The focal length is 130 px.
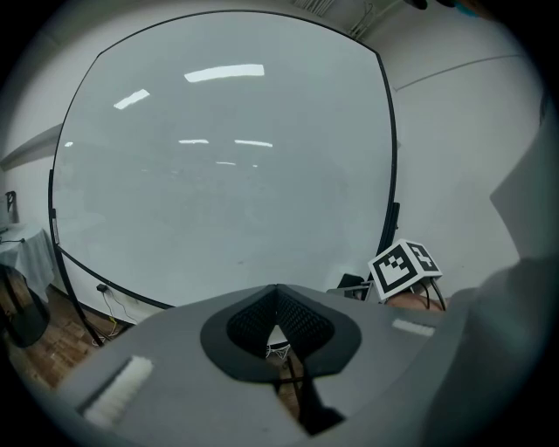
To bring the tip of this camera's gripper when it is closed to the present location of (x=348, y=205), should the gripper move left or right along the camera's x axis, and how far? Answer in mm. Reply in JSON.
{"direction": "right", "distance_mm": 134}

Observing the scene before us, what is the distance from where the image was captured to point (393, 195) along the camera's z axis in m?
0.26

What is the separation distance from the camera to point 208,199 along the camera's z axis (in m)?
0.20

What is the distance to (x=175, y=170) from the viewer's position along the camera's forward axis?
0.602 ft

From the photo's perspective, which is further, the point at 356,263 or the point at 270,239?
the point at 356,263

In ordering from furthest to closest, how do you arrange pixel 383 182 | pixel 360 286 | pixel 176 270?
pixel 383 182 → pixel 176 270 → pixel 360 286

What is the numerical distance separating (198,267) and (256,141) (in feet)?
0.80

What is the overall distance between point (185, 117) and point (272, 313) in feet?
1.03

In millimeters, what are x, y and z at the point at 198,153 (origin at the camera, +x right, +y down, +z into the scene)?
(-131, -115, 186)

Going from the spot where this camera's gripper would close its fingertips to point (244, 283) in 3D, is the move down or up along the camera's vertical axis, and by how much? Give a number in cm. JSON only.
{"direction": "down", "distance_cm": 6.3}

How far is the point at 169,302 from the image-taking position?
21.4 centimetres

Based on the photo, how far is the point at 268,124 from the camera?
196mm

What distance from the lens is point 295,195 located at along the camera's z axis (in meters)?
0.22

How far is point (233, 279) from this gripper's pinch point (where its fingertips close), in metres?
0.16

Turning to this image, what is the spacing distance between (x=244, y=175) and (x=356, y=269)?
31.1 centimetres

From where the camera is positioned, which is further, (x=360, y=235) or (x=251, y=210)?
(x=360, y=235)

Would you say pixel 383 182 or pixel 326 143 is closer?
pixel 326 143

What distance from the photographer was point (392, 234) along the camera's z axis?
26.5 centimetres

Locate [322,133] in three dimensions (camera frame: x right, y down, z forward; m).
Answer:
(0.084, -0.166, 0.212)

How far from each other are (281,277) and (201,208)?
0.628 ft

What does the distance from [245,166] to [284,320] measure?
0.21 meters

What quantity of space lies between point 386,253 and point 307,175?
179 mm

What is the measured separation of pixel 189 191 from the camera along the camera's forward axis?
19.4 cm

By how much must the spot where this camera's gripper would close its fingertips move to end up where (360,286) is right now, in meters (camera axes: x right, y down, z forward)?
(0.127, 0.053, 0.073)

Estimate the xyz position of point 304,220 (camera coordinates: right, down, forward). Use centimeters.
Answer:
(4.8, -0.3, 23.2)

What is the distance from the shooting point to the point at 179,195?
7.54 inches

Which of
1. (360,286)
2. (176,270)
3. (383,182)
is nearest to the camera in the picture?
(360,286)
